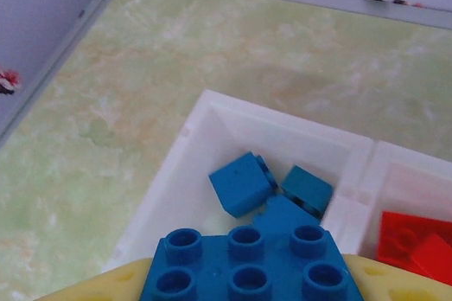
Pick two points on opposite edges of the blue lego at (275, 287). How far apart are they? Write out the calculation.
Physical size: about 4.7 cm
Opposite edges: (143, 287), (356, 287)
Apparent size = 356 - 143 = 213 px
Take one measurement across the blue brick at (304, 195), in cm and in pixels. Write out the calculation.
Physical size: about 2.4 cm
Opposite edges: (299, 205), (315, 177)
Apparent size = sqrt((315 - 299)^2 + (205 - 177)^2) = 32 px
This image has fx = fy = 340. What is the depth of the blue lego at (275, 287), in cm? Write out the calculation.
Distance = focal length * physical size / apparent size = 340 * 4.7 / 213 = 7.5 cm
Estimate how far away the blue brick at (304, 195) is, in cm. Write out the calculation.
Distance = focal length * physical size / apparent size = 340 * 2.4 / 32 = 25.5 cm
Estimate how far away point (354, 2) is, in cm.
34.7
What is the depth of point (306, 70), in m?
0.32
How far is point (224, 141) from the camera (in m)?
0.26
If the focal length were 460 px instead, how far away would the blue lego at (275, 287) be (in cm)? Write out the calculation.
Distance = focal length * physical size / apparent size = 460 * 4.7 / 213 = 10.2 cm
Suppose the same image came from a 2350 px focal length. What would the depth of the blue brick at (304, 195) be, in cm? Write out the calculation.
Distance = focal length * physical size / apparent size = 2350 * 2.4 / 32 = 176.2 cm
